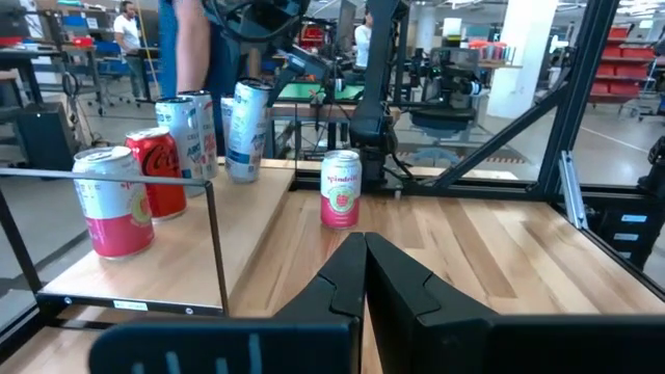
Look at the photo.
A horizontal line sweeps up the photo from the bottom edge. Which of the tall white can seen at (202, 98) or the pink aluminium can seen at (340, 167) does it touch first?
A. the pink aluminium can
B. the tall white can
A
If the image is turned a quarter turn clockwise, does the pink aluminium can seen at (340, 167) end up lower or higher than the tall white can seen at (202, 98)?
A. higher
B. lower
B
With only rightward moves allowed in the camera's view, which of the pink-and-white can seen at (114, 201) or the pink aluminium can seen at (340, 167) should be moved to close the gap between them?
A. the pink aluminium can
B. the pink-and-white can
B
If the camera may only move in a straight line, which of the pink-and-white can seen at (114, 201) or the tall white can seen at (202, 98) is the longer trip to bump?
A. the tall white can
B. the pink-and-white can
A
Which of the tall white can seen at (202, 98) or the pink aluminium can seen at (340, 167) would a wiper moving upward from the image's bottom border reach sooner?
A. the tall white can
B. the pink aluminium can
B
